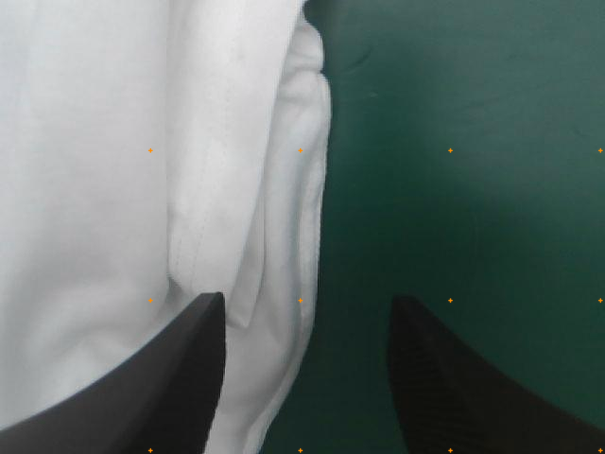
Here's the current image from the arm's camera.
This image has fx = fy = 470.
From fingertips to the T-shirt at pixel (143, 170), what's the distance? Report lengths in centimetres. 6.2cm.
